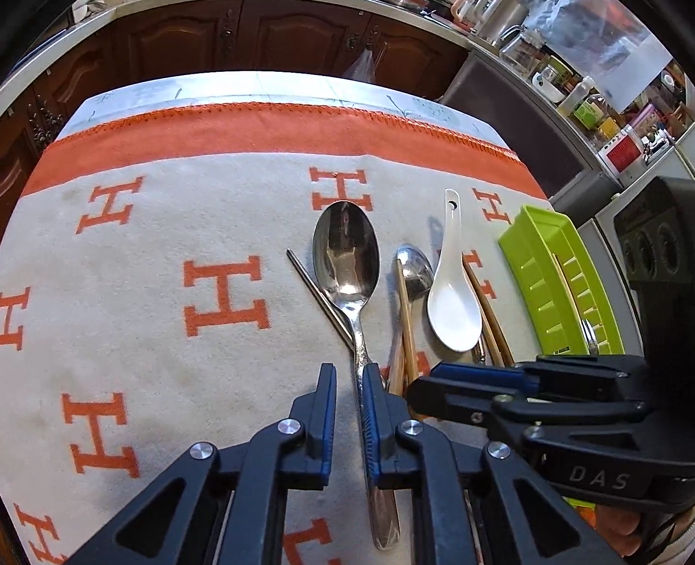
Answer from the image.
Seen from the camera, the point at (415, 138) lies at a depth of 0.280 m.
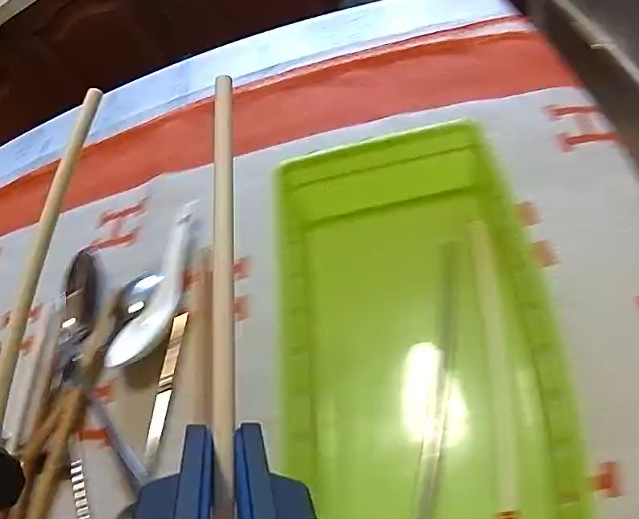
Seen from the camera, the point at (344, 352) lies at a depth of 0.244 m.
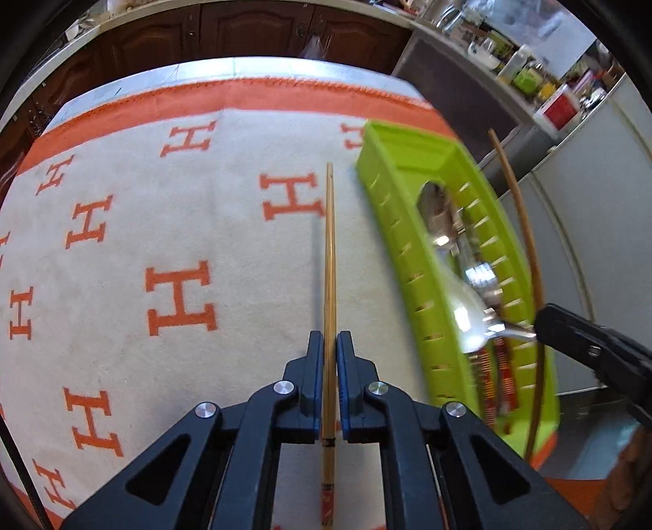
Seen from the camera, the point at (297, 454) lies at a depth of 0.119 m.
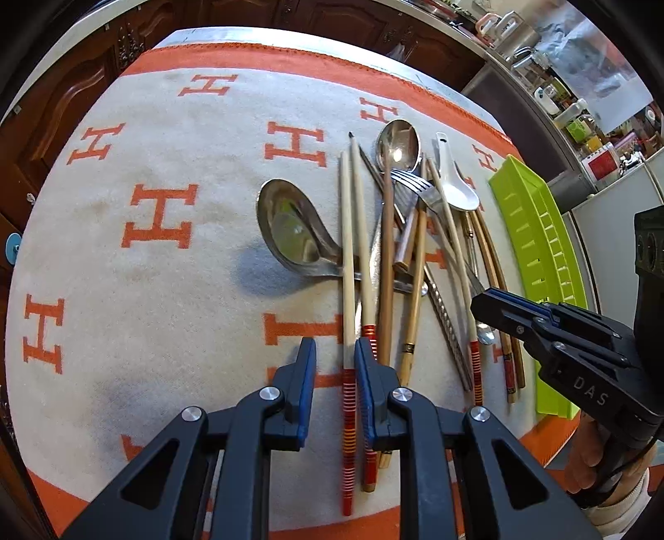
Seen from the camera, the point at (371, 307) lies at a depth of 0.139 m.
